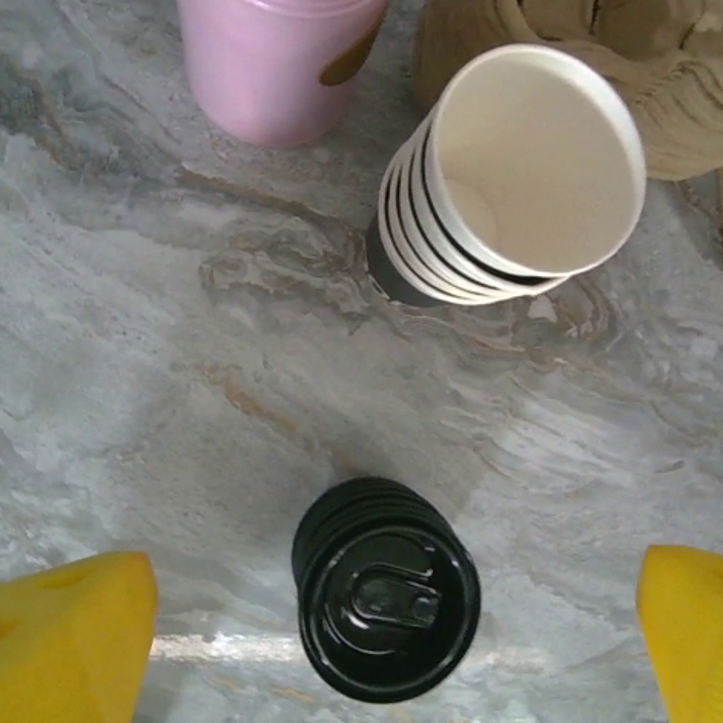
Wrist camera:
- To slide the pink cup away from the black lid, which way do I push it, right or left, from the camera's view?
- Left.
- Should a stitched panorama frame go on the left or right edge to reveal more space on the side of the gripper opposite the pink cup?
- Right.
- If this photo were flipped upside down, would the pink cup appear below the black lid?
- Yes.
- After a quarter turn clockwise of the image, which of the pink cup or the black lid lies closer to the right edge?
- The pink cup.
